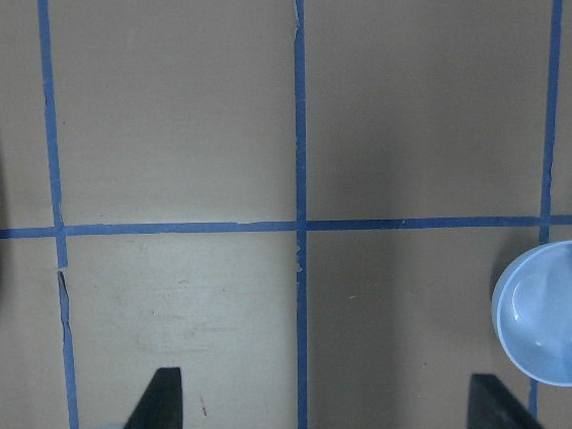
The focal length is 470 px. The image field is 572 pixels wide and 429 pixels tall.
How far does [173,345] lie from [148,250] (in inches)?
4.07

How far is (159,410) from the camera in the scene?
118mm

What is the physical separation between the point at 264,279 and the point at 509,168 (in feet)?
0.873

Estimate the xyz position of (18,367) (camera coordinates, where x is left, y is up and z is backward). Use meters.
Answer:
(0.283, -0.163, -0.485)

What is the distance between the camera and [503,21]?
45.3 centimetres

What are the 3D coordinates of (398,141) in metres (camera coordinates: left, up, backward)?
(-0.110, 0.072, -0.464)

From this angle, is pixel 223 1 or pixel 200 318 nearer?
pixel 223 1

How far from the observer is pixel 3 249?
0.471 meters

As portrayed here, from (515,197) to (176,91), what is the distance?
1.147ft

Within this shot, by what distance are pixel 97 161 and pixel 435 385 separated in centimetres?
41.6

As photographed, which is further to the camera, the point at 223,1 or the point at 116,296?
the point at 116,296

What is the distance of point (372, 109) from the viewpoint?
460 millimetres

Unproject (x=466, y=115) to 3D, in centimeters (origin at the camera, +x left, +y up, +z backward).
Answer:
(-17.4, 9.5, -46.2)

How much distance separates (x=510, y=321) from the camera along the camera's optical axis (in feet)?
1.529

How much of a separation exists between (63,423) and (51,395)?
3.4 centimetres

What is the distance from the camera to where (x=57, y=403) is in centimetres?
49.0

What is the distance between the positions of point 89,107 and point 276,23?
19.9 cm

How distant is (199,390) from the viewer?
1.606ft

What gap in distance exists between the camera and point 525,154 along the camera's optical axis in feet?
1.532

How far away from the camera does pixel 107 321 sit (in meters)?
0.480
